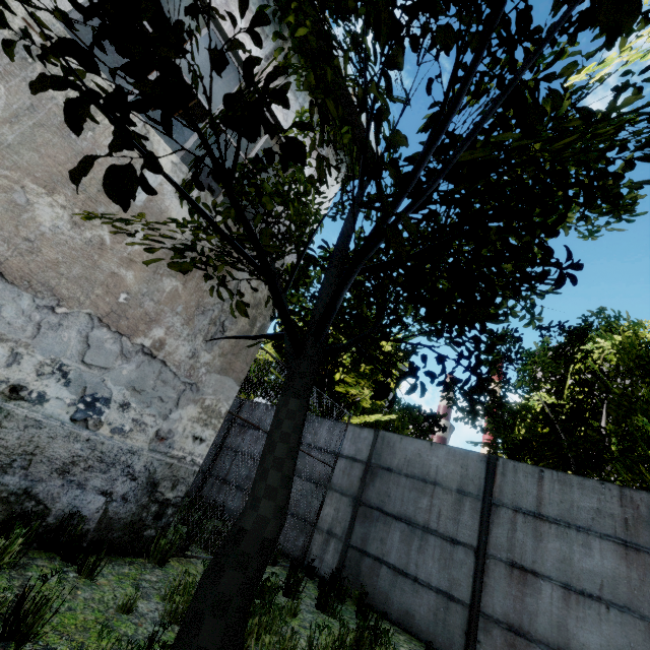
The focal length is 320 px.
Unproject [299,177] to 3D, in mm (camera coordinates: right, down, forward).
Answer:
(-386, -2204, 4848)

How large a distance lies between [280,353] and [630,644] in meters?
10.3

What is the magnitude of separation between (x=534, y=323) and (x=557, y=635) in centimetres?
532

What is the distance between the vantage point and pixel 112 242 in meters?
4.44

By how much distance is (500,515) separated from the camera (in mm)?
6621

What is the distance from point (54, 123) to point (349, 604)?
31.1 ft

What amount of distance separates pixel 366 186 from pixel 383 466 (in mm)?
7006

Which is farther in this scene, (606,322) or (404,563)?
(606,322)

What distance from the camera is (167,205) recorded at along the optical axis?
504 cm

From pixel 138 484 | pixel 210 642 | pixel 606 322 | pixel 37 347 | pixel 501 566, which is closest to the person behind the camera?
pixel 210 642

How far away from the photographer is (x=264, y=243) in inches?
150

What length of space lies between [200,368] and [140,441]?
4.49 ft

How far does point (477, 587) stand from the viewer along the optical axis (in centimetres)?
620

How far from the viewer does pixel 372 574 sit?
285 inches

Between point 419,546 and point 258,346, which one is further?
point 419,546

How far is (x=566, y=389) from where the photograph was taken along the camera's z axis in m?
11.0

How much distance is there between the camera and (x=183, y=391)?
5293 millimetres

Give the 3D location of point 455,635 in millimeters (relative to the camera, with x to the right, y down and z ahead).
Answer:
(2428, 5773, 6047)

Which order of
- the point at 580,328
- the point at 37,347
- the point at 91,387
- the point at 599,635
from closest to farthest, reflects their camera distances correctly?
the point at 37,347, the point at 91,387, the point at 599,635, the point at 580,328

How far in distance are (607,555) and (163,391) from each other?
26.1 feet

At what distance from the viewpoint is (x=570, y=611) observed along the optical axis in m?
5.48

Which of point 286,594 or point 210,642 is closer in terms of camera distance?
point 210,642

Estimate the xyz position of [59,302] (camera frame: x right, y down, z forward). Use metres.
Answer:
(-3.26, -0.28, 3.99)
